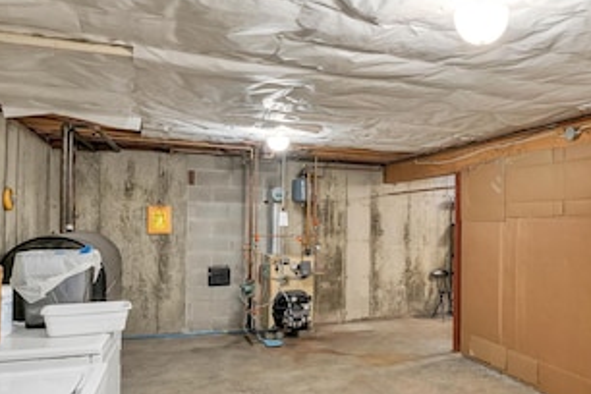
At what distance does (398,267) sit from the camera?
7.93 metres

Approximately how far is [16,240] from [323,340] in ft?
10.6

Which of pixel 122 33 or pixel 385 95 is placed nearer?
pixel 122 33

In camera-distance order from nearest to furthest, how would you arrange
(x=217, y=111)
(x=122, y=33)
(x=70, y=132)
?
(x=122, y=33) → (x=217, y=111) → (x=70, y=132)

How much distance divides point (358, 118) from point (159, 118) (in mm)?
1620

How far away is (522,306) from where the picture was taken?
4.76 meters

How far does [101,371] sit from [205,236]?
501 centimetres

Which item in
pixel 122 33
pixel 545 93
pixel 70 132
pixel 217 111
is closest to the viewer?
pixel 122 33

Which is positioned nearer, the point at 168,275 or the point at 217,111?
the point at 217,111

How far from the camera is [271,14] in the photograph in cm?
235

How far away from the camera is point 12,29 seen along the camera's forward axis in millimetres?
2845

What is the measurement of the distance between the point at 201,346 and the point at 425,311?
320cm

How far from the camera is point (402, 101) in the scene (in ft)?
12.5

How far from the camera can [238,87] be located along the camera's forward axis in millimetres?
3651

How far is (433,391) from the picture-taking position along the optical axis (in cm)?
462

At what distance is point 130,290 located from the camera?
7.26m

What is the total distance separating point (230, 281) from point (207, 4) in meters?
5.44

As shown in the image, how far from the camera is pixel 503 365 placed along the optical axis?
500 centimetres

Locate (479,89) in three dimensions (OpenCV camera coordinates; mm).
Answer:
(1146, -667, 3370)

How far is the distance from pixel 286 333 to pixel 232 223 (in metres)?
1.54

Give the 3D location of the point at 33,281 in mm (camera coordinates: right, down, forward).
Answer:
(-1253, 423, 3208)

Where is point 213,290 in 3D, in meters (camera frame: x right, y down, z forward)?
(-0.93, 1.16, 7.40)
